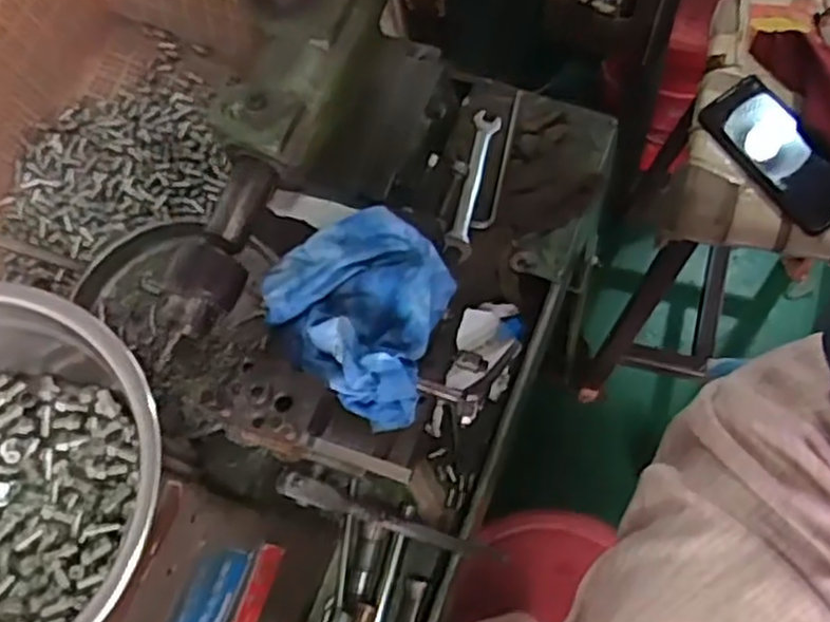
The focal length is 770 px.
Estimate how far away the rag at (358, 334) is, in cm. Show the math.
Edge pixels: (263, 278), (415, 413)
Physical span ≈ 11.6 cm
Span in the image = sqrt((415 - 263)^2 + (413 - 278)^2) = 203 px
Depth = focal length * physical span / span in the image = 770 * 11.6 / 203 = 44.0 cm
